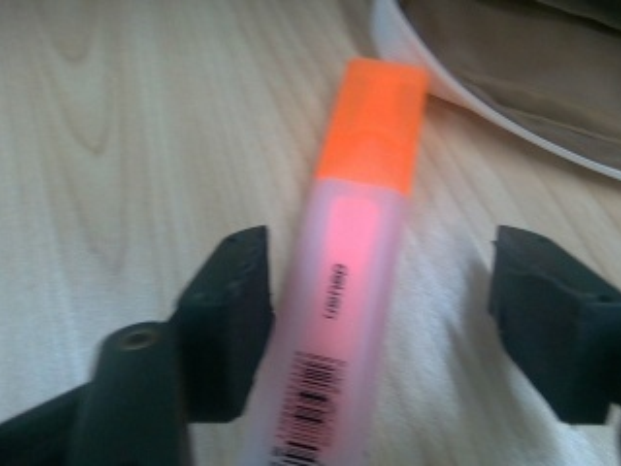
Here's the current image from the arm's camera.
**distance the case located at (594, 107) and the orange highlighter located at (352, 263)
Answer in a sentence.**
The distance separating the case located at (594, 107) and the orange highlighter located at (352, 263) is roughly 8.6 cm.

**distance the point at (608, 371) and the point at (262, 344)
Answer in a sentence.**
The distance separating the point at (608, 371) and the point at (262, 344) is roughly 5.9 cm.

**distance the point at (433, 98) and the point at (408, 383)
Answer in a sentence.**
The distance separating the point at (433, 98) and the point at (408, 383) is roughly 8.6 cm.

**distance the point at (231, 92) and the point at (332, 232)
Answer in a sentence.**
The distance separating the point at (231, 92) and the point at (332, 232) is roughly 6.6 cm.

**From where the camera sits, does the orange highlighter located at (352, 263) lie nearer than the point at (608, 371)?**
No.

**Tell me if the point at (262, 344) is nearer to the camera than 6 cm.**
No.

